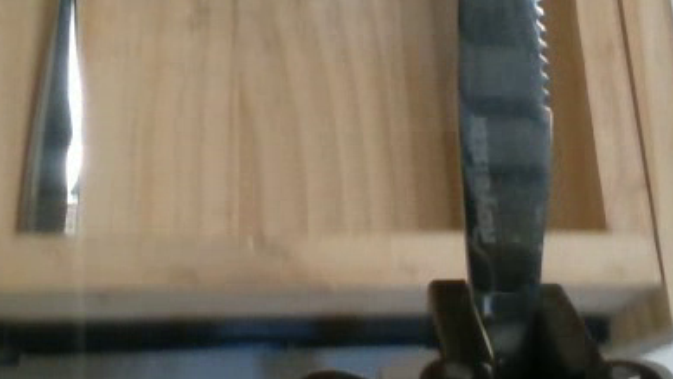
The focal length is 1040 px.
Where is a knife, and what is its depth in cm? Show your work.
Location: (502, 35)
Edges: (459, 67), (545, 67)
Size in the image = 545 − 459 = 86 px
Actual size ≈ 1.4 cm
Distance from the camera = focal length × actual size ÷ size in the image = 1040 × 1.4 ÷ 86 = 16.9 cm
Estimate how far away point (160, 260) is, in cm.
28.1
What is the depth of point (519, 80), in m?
0.17
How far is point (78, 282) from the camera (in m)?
0.28
